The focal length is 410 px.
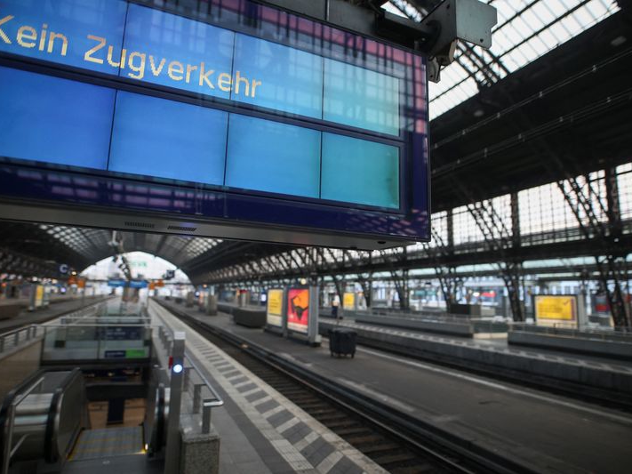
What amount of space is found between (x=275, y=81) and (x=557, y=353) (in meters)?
21.7

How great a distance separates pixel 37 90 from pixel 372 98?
334 centimetres

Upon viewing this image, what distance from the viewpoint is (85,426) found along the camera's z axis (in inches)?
505

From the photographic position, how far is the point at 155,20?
4009 mm

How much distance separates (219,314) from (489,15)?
5871cm

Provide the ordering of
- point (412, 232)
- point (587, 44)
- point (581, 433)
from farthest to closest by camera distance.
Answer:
point (587, 44) → point (581, 433) → point (412, 232)

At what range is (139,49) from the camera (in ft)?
12.9

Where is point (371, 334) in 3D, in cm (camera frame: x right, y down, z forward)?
(381, 674, 2834)

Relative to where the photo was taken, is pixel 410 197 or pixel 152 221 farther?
pixel 410 197

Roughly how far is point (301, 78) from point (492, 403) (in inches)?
427

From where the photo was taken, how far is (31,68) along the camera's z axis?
3.53 meters

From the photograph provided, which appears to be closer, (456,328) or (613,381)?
(613,381)

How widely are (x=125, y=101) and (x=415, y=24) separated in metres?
3.72

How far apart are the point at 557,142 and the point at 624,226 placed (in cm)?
678

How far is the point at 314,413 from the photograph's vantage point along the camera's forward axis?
11.4 meters

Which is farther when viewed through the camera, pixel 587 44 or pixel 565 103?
pixel 565 103

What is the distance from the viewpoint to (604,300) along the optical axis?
148 ft

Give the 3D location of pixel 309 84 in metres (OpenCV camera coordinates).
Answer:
(-0.07, -1.69, 4.58)

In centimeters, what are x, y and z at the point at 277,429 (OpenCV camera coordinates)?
(-83, 419, 900)

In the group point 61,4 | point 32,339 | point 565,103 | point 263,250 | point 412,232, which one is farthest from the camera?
point 263,250

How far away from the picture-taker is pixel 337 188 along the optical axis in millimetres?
4462

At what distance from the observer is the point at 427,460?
823cm

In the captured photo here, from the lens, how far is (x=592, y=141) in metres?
27.6
